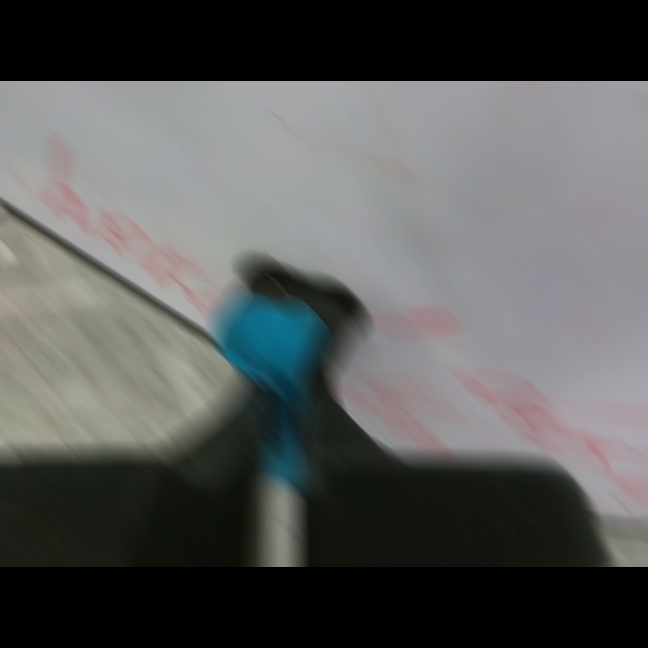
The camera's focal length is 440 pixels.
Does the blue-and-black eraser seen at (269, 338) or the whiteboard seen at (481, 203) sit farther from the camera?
blue-and-black eraser
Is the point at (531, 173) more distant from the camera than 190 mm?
no
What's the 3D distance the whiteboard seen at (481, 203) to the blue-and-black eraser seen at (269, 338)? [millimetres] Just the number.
62
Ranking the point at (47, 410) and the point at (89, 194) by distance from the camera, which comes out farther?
point at (47, 410)
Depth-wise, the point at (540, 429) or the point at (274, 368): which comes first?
point at (274, 368)
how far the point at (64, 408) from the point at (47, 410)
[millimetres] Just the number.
9
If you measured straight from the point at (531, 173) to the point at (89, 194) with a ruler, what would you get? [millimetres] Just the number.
122
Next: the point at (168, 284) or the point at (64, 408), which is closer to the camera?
point at (168, 284)
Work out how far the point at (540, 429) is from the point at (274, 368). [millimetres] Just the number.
111
